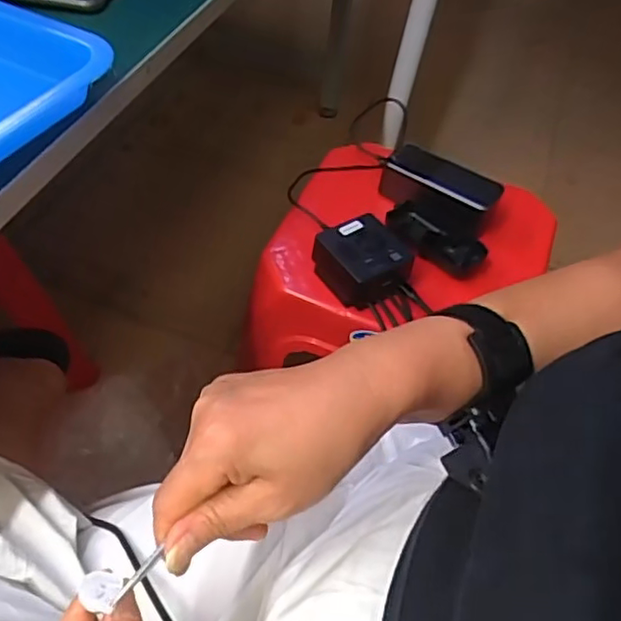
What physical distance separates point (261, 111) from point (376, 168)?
74.2cm

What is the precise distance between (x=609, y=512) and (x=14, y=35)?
0.430 m

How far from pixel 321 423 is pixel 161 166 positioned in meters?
1.208

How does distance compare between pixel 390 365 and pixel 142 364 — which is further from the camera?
pixel 142 364

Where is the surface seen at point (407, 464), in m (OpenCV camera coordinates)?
(0.062, 0.101, 0.407)

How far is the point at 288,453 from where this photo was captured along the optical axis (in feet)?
0.905

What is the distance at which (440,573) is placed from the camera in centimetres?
30.2

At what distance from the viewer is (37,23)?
37.5 cm

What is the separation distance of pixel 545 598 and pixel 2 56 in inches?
17.24

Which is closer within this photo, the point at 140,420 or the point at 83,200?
the point at 140,420

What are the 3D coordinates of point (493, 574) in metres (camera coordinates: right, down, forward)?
(0.071, 0.103, 0.247)

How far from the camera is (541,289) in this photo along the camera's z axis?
1.216 feet

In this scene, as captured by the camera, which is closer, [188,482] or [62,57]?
[188,482]

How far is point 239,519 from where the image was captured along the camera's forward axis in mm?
284

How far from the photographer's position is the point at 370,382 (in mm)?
301

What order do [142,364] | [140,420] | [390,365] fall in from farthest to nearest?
1. [142,364]
2. [140,420]
3. [390,365]

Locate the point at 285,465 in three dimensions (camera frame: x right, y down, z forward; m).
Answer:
(-0.012, 0.070, 0.274)

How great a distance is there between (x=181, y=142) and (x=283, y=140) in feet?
0.814

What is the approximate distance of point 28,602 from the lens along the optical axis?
1.127ft

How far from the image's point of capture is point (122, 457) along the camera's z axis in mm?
883

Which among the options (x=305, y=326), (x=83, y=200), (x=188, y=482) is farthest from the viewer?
(x=83, y=200)

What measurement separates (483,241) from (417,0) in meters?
0.398

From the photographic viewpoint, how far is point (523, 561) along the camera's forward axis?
0.791 ft
